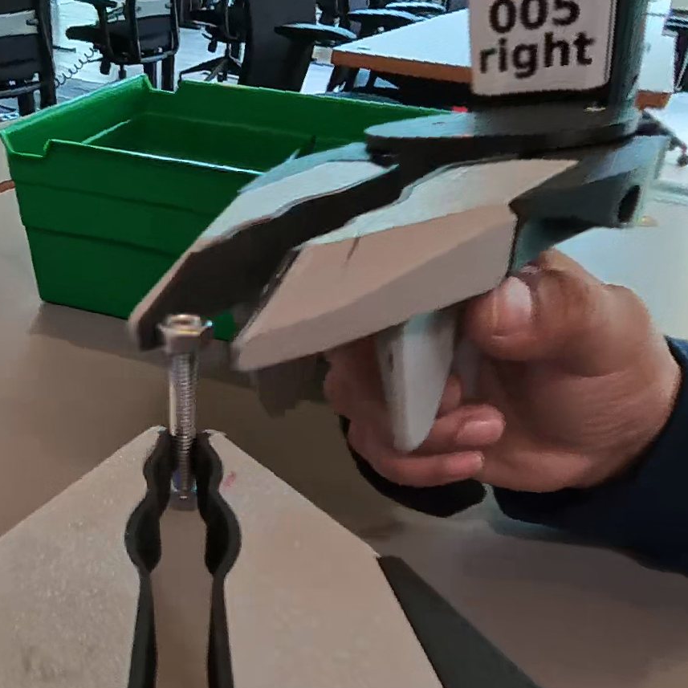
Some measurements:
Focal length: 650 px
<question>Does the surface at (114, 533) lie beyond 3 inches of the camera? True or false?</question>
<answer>true</answer>
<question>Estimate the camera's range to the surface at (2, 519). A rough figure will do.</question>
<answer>9 inches</answer>
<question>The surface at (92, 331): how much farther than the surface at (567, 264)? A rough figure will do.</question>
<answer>7 inches</answer>
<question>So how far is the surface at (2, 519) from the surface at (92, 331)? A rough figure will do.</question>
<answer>7 inches</answer>
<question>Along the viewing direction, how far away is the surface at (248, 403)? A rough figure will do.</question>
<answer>14 inches</answer>
